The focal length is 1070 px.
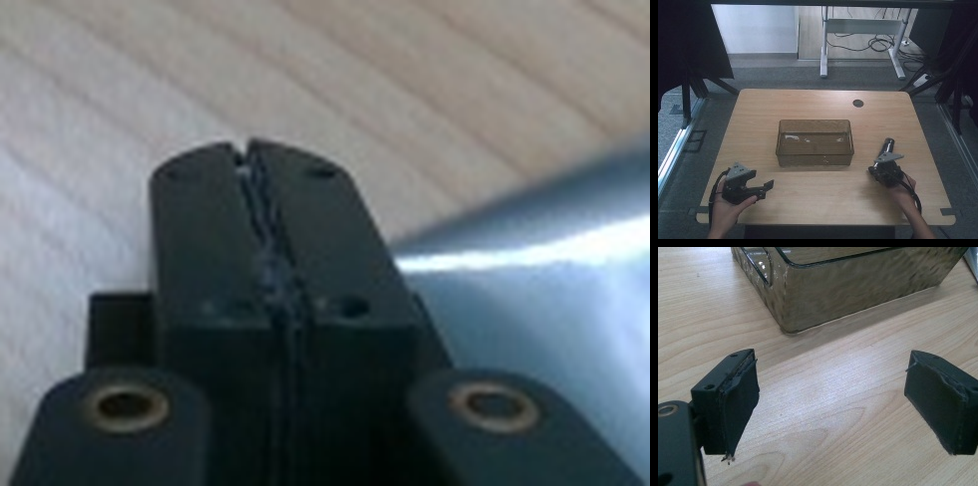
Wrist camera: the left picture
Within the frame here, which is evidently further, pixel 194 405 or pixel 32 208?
pixel 32 208

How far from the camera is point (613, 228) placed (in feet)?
0.374

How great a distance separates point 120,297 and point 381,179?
4.3 cm

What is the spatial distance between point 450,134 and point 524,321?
1.27 inches

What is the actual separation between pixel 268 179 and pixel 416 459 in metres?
0.032

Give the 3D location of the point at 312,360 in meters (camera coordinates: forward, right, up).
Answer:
(0.077, -0.001, -0.008)

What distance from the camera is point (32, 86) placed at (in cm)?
11.7

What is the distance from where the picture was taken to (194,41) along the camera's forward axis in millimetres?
123

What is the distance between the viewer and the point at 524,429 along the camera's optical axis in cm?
7.2

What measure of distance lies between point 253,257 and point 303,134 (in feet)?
0.132

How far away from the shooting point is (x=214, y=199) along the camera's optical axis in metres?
0.091

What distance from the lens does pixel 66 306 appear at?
10.9 centimetres

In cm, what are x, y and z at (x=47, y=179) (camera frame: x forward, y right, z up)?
(11.3, -3.0, 0.7)

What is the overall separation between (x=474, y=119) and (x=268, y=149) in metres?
0.032

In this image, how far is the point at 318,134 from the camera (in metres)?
0.122

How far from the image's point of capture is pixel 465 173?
0.125m

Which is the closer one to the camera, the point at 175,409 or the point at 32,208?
the point at 175,409

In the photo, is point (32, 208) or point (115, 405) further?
point (32, 208)

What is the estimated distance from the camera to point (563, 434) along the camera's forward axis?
0.072 metres

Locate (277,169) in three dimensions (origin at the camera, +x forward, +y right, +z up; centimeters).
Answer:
(9.6, -0.4, 0.7)

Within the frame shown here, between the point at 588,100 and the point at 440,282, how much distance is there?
0.042 m
